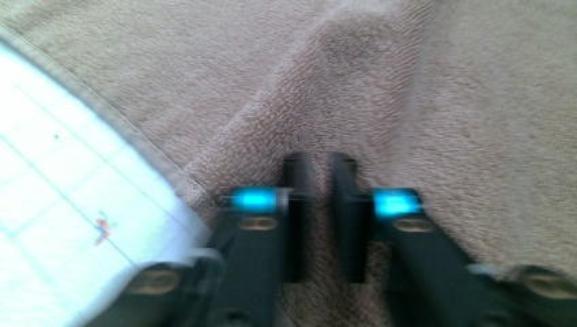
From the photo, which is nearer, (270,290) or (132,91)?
(270,290)

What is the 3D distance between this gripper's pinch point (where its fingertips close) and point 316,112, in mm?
32

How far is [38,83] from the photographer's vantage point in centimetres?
14.6

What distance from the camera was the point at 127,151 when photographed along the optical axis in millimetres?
126

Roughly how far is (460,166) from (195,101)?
11.9 centimetres

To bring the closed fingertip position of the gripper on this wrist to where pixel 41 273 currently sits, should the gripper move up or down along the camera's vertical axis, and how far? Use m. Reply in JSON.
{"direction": "down", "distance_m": 0.030}

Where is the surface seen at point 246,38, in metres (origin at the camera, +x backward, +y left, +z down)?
(-0.165, 0.023, -0.070)

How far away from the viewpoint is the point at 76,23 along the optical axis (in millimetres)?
171

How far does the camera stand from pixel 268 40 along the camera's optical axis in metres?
0.165

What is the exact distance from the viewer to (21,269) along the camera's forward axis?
0.101 metres

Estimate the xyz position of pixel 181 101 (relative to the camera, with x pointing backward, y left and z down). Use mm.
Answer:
(-141, 51, -30)

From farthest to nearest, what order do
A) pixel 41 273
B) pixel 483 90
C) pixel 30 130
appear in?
1. pixel 483 90
2. pixel 30 130
3. pixel 41 273

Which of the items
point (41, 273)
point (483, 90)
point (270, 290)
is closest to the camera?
point (270, 290)

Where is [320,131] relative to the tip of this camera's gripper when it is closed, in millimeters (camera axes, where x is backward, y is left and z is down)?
(-7, -3, -21)

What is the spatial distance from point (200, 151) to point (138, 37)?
3.96 inches

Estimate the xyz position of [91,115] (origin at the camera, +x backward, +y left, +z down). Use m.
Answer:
(-0.136, 0.091, -0.022)

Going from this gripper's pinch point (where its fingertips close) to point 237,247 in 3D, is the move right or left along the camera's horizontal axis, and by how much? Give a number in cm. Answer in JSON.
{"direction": "left", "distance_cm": 2.1}

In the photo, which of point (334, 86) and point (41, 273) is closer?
point (41, 273)

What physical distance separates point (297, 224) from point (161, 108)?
9.5 centimetres

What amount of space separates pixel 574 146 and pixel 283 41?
145 mm

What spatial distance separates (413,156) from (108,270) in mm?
120

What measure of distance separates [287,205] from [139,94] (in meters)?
0.105

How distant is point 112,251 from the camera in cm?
10.4

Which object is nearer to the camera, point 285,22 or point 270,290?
point 270,290

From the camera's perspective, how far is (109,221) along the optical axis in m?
0.110

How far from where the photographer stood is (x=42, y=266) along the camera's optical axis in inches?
3.99

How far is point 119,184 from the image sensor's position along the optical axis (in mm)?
118
